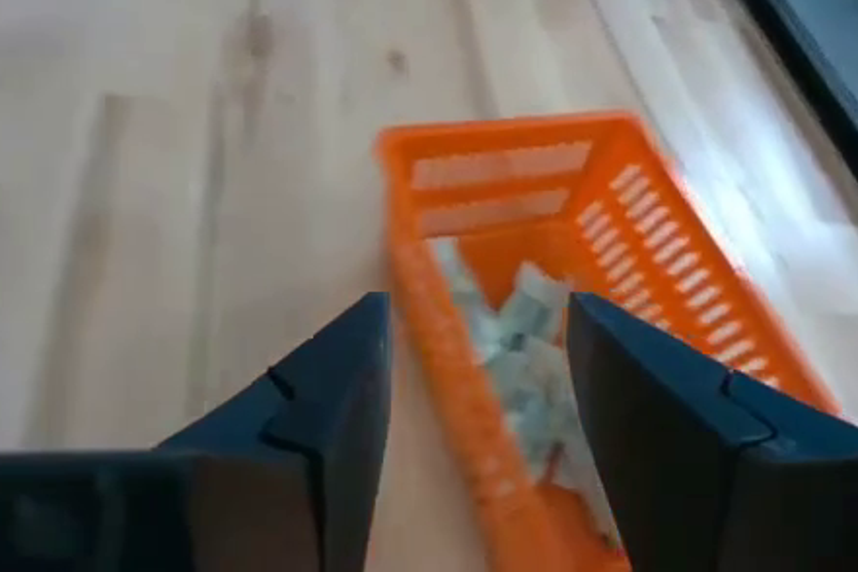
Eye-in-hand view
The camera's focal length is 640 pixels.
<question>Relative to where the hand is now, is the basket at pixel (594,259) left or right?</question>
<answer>right</answer>
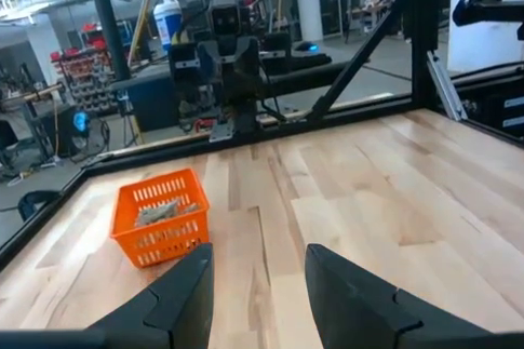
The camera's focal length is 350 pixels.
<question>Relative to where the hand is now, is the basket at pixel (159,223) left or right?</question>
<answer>left</answer>
